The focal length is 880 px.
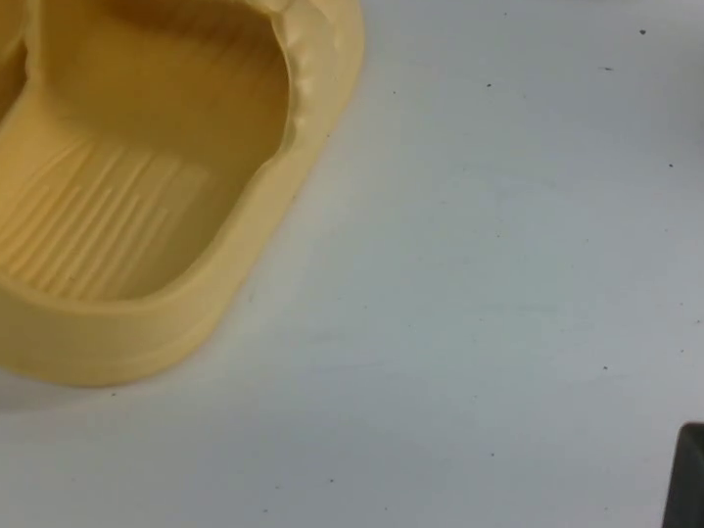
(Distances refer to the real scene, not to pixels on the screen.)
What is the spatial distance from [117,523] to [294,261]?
0.10 meters

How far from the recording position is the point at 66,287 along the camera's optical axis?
239 mm

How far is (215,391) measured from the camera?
237mm

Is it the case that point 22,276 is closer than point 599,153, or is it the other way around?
point 22,276

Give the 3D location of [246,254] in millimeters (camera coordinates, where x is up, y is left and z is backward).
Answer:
(3, 30, -248)

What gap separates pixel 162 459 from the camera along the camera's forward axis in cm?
22.1

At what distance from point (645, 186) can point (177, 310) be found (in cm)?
19.6

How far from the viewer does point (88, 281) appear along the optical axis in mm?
242

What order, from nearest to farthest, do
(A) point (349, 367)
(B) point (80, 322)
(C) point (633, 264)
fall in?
(B) point (80, 322) < (A) point (349, 367) < (C) point (633, 264)

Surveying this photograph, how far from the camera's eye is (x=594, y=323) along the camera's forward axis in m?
0.28

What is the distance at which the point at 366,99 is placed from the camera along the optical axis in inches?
13.68

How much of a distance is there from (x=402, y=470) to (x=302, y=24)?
5.54 inches

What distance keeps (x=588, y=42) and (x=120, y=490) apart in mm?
300

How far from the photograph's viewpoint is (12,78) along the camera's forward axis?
294 mm

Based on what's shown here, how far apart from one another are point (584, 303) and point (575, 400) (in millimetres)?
42

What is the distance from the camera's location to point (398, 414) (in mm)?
241

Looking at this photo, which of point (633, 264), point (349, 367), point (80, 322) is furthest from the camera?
point (633, 264)

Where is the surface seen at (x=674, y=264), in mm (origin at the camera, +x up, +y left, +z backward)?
(0, -113, -306)

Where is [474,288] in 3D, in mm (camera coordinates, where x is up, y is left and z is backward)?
(-8, -39, -282)

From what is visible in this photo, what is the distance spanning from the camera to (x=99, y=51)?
310 mm

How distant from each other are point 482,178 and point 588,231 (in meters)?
0.04

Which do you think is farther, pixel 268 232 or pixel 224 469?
pixel 268 232

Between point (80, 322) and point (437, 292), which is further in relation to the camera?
point (437, 292)
